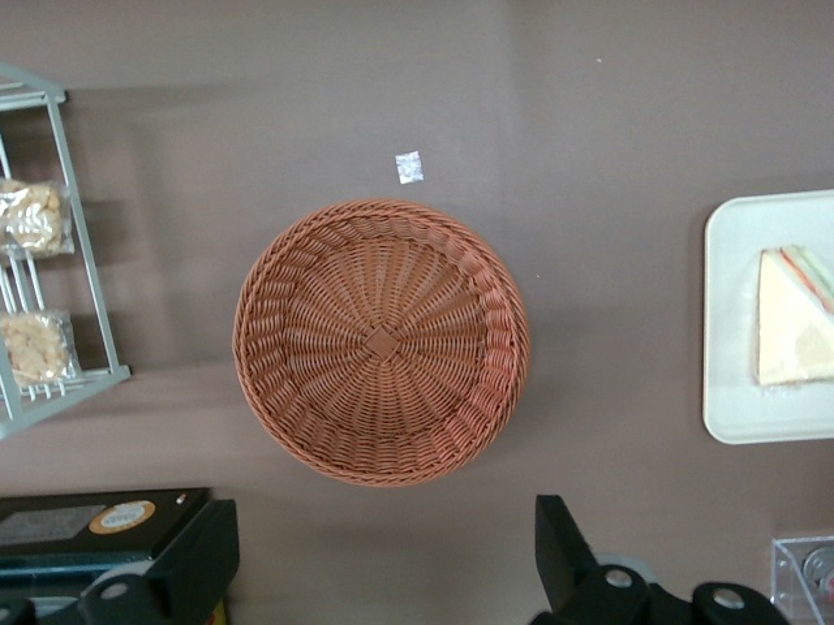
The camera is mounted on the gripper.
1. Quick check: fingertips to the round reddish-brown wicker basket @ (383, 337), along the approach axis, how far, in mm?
Approx. 380 mm.
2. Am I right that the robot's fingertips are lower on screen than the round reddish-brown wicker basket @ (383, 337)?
Yes.
